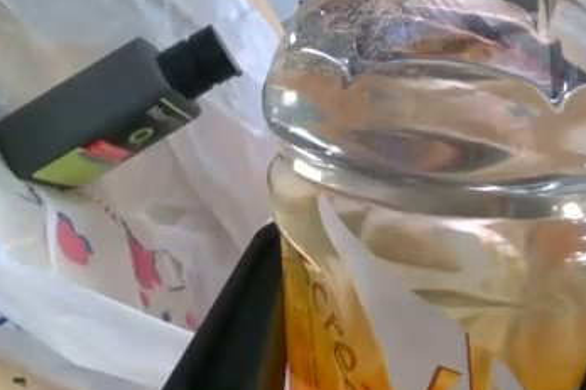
Prompt: Measure longest side of the bottle at [122, 105].
Response: around 4.7 inches

Prompt: I'm about to grab the bottle at [122, 105]. How wide is it?
Response: around 2.0 inches

Prompt: Measured side to side, is the black cap larger than 2.8 inches? Reply YES or NO.
Response: NO

